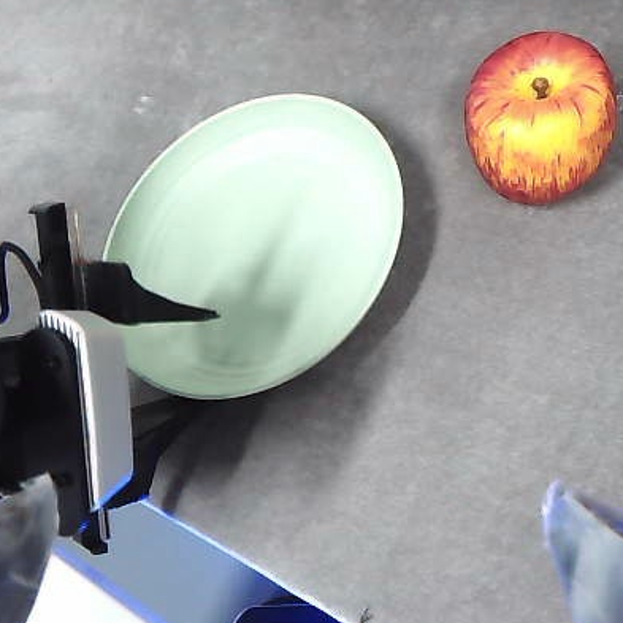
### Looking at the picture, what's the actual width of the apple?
6.7 cm

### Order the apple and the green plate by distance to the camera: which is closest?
the apple

